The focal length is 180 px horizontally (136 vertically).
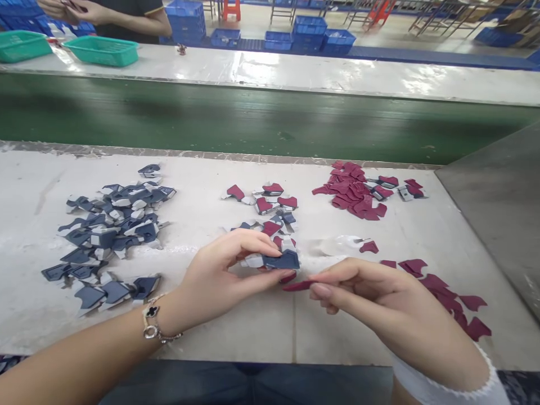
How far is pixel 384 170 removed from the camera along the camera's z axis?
43.1 cm

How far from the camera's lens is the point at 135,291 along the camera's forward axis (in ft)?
0.71

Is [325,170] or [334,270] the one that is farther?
[325,170]

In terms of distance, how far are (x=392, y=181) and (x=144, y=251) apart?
1.614ft

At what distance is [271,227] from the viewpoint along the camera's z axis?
28.1 centimetres

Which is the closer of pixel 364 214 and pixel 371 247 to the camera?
pixel 371 247

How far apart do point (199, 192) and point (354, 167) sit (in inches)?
13.30

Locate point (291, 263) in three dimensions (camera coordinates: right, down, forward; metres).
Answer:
(0.020, 0.082, 0.186)

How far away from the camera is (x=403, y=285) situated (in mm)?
160

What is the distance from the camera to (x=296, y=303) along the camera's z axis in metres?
0.26

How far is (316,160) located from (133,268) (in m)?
0.44

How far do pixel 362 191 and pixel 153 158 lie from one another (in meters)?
0.44

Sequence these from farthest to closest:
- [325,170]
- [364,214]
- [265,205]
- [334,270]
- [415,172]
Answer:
[415,172]
[325,170]
[364,214]
[265,205]
[334,270]

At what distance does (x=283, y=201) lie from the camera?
328 millimetres

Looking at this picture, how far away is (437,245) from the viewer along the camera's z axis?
35.8 cm

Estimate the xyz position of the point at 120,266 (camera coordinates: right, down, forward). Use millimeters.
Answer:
(-229, 130, 242)

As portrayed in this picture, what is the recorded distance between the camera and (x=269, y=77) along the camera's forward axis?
24.19 inches

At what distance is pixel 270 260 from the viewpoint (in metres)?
0.19

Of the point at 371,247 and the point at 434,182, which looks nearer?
the point at 371,247

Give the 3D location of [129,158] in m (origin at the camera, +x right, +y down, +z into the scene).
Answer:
(-0.304, -0.127, 0.337)

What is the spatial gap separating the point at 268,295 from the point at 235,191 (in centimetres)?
22.0

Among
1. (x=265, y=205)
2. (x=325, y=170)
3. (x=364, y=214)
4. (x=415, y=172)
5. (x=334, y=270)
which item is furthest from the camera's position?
(x=415, y=172)

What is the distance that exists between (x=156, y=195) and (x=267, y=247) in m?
0.23
